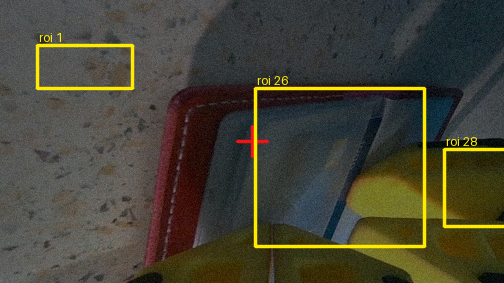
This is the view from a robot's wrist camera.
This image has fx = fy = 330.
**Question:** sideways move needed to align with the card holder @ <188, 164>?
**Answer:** 0.019 metres to the left to line up with the card holder @ <188, 164>.

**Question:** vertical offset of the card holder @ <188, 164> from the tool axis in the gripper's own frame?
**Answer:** 0.031 metres up relative to the gripper axis.

